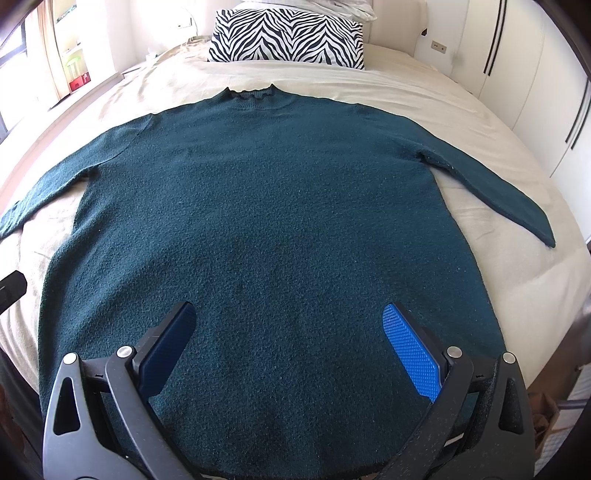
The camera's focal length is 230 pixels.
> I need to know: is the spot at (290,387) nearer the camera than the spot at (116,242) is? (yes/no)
yes
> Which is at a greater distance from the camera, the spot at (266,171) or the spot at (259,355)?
the spot at (266,171)
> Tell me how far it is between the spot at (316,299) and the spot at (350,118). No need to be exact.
0.33 meters
